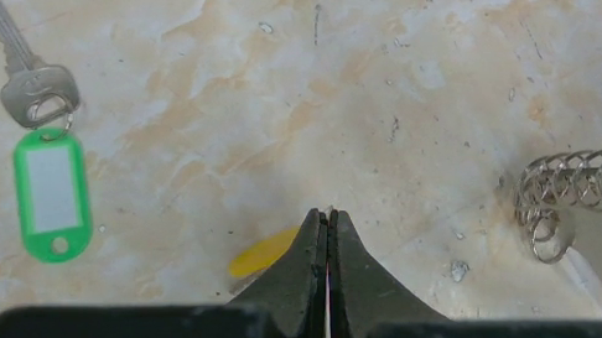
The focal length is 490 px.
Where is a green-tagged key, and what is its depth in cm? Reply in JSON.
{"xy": [55, 216], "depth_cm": 17.1}
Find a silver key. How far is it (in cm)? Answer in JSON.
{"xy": [36, 83], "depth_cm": 17.9}
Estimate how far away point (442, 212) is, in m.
0.20
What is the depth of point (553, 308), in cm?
20.7
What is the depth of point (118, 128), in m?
0.18
